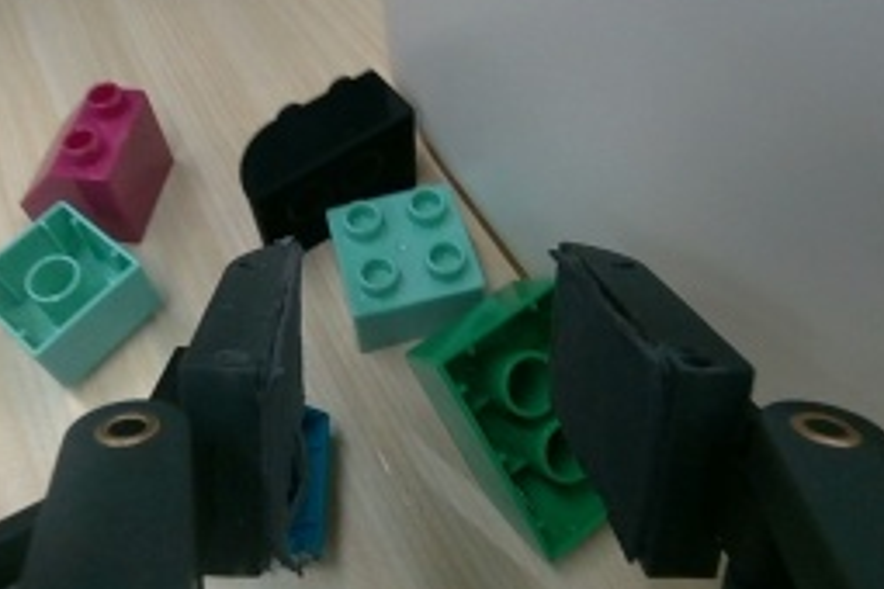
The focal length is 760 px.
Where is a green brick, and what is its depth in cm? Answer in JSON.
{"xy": [504, 414], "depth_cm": 15.3}
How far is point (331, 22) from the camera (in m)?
0.256
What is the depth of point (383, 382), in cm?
18.2
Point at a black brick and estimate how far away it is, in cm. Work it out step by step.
Pixel: (334, 150)
Endpoints: (250, 206), (410, 108)
Apparent span = sqrt((410 - 250)^2 + (206 - 108)^2) = 188 px
Actual span: about 4.6 cm
Distance from the camera = focal length * actual span / apparent span = 760 * 4.6 / 188 = 18.6 cm
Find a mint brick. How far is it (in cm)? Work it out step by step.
Pixel: (403, 261)
Endpoints: (345, 281), (472, 248)
Apparent span = sqrt((472 - 345)^2 + (281 - 248)^2) = 131 px
Actual span: about 3.1 cm
Distance from the camera = focal length * actual span / apparent span = 760 * 3.1 / 131 = 18.0 cm
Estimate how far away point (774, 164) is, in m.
0.088
